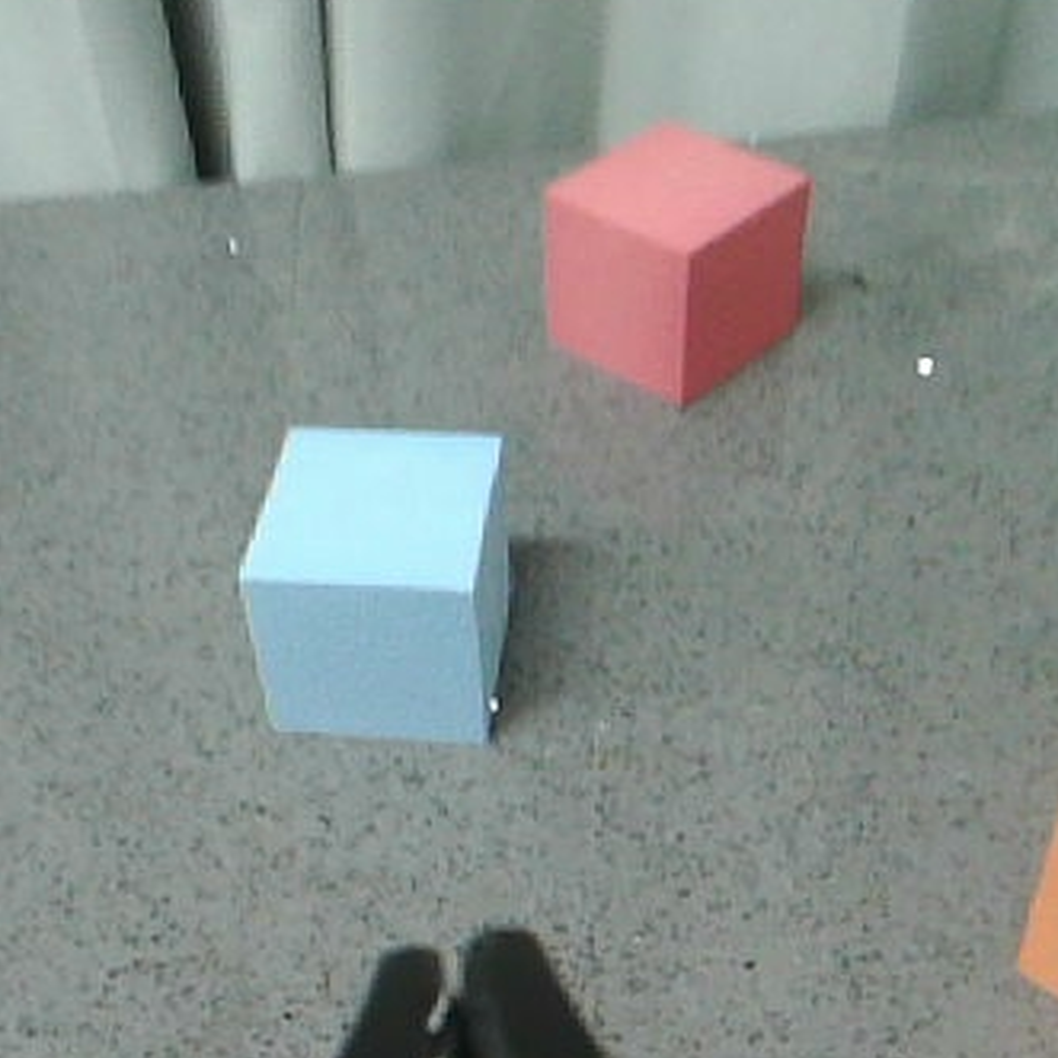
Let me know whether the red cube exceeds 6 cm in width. Yes.
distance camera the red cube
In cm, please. Roughly 48.3 cm from the viewpoint.
